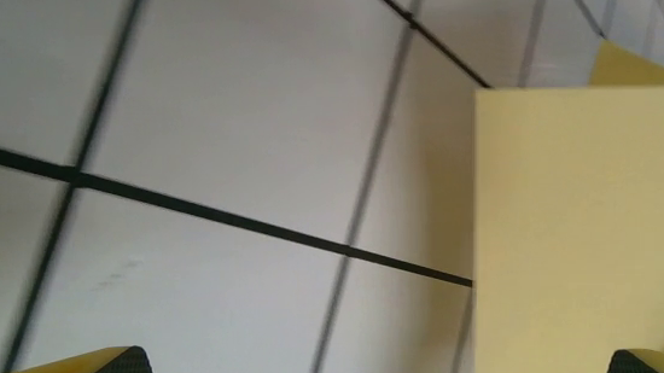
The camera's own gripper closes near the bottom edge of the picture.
The approach depth from the fingertips to the yellow paper located at 609,187 is about 93mm.
Relative to the jaws, the side-to-side position of the yellow paper located at 609,187 is 87mm right.
